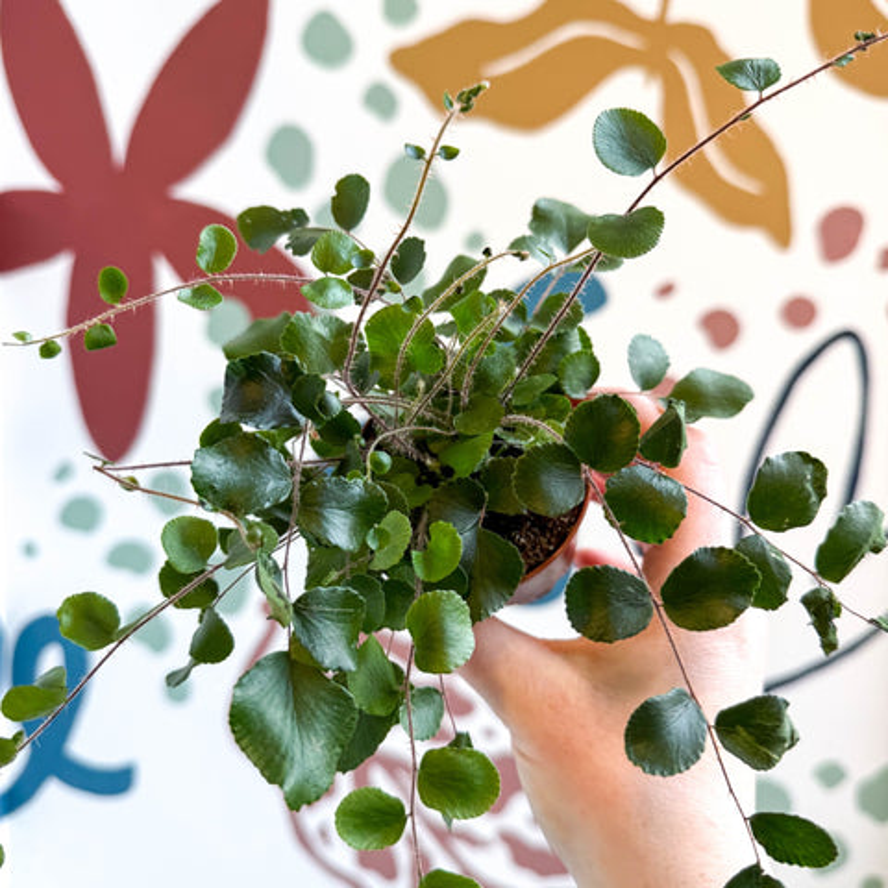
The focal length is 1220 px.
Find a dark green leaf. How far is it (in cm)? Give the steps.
Position in the image: (293, 726)
Edge pixels: (267, 655), (319, 798)
Size in the image = √((319 - 267)² + (798 - 655)²) = 152 px
True size ≈ 3.2 cm
Depth = focal length × true size / size in the image = 1220 × 3.2 / 152 = 25.7 cm
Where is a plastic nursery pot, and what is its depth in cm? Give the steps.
Position in the image: (552, 563)
Edge pixels: (522, 604), (592, 489)
Size in the image = √((592 - 522)² + (604 - 489)²) = 135 px
True size ≈ 3.9 cm
Depth = focal length × true size / size in the image = 1220 × 3.9 / 135 = 35.2 cm
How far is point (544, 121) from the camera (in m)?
0.436
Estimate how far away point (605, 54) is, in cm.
43.2
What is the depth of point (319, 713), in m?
0.257
